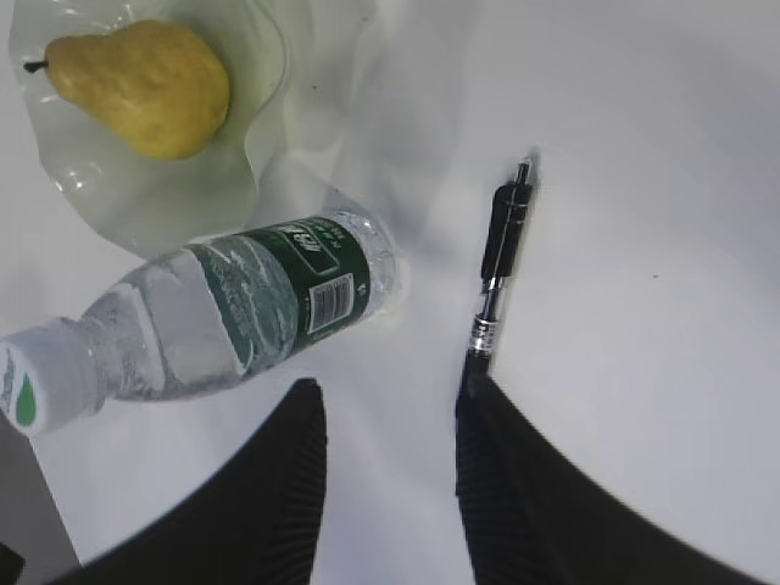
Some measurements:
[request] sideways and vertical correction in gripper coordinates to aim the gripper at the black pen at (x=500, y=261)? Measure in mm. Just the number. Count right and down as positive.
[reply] [+54, +36]
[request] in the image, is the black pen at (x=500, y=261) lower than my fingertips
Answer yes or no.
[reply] No
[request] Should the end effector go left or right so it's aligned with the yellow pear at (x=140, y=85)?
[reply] left
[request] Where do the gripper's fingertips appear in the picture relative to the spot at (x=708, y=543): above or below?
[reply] Above
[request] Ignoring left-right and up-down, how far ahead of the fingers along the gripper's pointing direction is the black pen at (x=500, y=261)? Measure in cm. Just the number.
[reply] 14.8
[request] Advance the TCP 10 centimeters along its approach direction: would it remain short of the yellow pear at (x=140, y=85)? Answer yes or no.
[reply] Yes
